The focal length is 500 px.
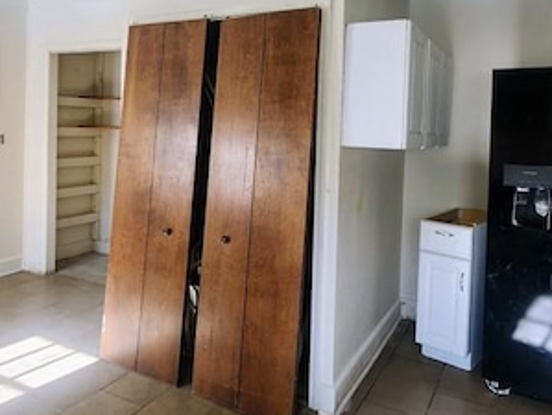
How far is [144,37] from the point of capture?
2880mm

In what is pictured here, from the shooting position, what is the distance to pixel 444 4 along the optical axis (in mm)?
3615

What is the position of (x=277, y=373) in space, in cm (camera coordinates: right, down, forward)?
(0, 80, 262)

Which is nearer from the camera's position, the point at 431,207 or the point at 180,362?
the point at 180,362

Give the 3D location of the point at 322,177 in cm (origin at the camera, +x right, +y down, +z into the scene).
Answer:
(23, -17, 260)

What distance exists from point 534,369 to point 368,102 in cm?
173

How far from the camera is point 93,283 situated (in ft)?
14.8

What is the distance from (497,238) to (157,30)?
90.3 inches

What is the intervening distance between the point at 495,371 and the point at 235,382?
1.47 meters

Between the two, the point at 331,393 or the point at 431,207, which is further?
the point at 431,207

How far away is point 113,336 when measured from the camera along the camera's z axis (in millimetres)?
3133

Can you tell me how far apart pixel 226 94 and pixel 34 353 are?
2040 mm

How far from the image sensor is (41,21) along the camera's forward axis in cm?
425

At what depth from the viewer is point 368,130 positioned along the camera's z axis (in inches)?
98.0

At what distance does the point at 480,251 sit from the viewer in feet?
11.0

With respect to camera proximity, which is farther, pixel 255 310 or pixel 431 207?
pixel 431 207

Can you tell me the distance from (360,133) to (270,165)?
19.0 inches

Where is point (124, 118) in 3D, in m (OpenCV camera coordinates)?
(-0.94, -0.55, 2.96)

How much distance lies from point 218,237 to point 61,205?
9.71ft

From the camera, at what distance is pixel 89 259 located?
522 centimetres

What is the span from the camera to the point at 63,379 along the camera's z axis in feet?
9.56
